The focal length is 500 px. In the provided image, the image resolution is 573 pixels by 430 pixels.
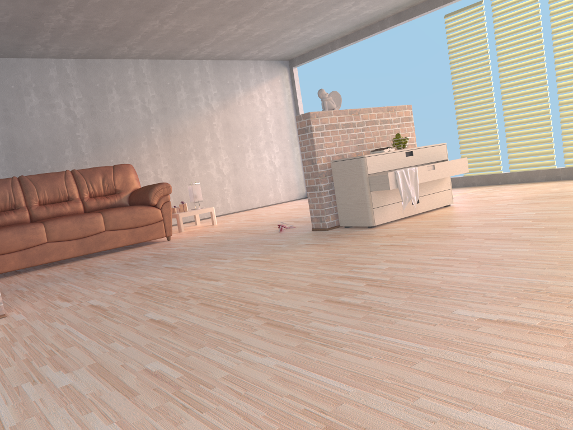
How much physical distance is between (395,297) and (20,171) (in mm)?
5676

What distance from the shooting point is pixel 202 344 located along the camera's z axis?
189 cm

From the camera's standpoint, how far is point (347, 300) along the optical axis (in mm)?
2171

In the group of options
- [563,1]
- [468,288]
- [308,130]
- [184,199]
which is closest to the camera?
[468,288]

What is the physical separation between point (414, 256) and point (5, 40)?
5164 mm

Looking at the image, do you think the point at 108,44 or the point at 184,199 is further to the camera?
the point at 184,199

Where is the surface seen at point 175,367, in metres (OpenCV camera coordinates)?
(-0.38, 0.52, 1.69)

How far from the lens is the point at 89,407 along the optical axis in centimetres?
148

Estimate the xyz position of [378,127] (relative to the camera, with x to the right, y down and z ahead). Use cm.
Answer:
(90, -85, 486)

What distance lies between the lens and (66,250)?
4.90m

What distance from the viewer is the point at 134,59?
280 inches

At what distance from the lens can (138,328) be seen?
7.32 ft

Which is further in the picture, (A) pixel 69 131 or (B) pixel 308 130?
(A) pixel 69 131

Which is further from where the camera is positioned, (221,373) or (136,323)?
(136,323)

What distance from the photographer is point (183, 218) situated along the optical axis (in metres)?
7.56

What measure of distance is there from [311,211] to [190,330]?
8.51 ft

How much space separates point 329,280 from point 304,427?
142cm

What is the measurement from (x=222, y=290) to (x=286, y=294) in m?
0.46

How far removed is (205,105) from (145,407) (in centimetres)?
685

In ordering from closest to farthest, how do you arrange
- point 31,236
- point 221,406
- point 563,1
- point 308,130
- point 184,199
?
point 221,406
point 308,130
point 31,236
point 563,1
point 184,199

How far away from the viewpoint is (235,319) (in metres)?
2.14

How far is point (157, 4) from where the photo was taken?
5139 millimetres

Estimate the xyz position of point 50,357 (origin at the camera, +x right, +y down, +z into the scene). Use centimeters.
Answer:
(-96, 58, 201)
